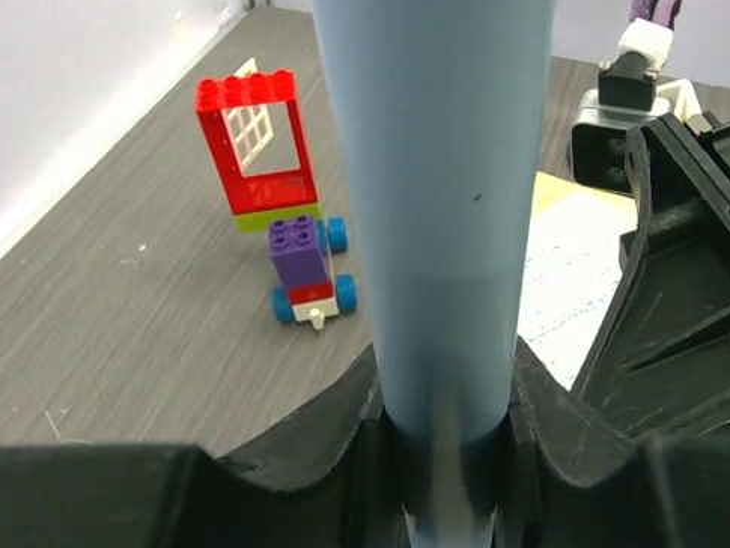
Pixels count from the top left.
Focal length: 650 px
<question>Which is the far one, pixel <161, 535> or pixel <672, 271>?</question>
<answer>pixel <672, 271></answer>
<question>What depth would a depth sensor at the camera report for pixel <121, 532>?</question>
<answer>approx. 3.5 cm</answer>
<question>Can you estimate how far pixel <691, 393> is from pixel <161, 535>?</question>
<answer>approx. 17.5 cm</answer>
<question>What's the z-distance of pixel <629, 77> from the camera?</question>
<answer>approx. 25.5 cm</answer>
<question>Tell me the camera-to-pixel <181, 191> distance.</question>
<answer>approx. 62.1 cm</answer>
